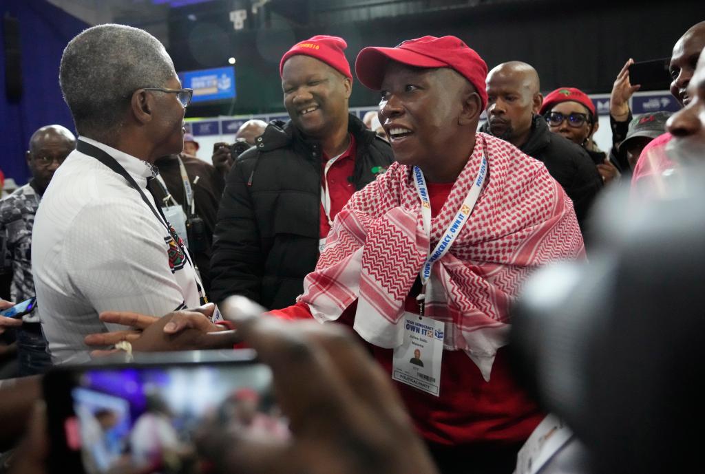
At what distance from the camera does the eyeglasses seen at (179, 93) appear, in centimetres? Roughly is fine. 188cm from the camera.
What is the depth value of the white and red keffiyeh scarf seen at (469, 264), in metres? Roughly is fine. Estimated at 1.73m.
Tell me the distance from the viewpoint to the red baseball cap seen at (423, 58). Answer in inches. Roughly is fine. About 70in.
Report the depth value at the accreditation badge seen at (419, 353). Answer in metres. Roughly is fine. The camera is 1.71m from the accreditation badge seen at (419, 353).
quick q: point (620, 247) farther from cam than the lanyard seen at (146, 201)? No.
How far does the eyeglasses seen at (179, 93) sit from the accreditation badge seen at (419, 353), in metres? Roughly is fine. ~0.79m
